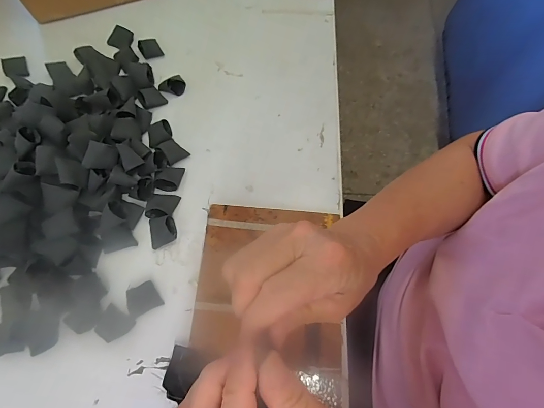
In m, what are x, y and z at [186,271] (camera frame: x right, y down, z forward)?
(-0.114, 0.090, 0.396)

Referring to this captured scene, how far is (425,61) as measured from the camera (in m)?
1.538

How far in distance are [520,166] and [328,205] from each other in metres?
0.218

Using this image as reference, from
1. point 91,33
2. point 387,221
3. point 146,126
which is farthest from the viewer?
point 91,33

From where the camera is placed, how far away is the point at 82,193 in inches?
15.57

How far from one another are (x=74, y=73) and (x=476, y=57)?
1426mm

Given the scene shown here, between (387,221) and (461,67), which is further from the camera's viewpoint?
(461,67)

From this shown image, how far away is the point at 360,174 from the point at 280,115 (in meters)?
0.900

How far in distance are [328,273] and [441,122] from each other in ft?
5.002

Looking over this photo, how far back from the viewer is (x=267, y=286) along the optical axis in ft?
0.525

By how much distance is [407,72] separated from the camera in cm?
154.9

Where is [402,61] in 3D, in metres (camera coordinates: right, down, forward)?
(0.618, -0.680, 1.533)

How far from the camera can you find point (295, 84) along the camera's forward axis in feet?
1.700

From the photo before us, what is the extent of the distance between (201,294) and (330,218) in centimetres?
19.6

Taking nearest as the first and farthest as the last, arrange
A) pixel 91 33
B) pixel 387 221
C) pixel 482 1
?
pixel 387 221 → pixel 91 33 → pixel 482 1

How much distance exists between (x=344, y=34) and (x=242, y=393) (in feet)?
5.743

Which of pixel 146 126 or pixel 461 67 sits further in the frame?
pixel 461 67

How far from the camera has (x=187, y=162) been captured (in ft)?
1.481

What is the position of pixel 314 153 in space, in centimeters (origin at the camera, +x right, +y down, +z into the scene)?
(6.2, -7.6, 47.2)

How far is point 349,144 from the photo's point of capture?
141.1 cm

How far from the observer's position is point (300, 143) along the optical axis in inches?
18.84

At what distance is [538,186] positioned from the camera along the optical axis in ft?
0.785
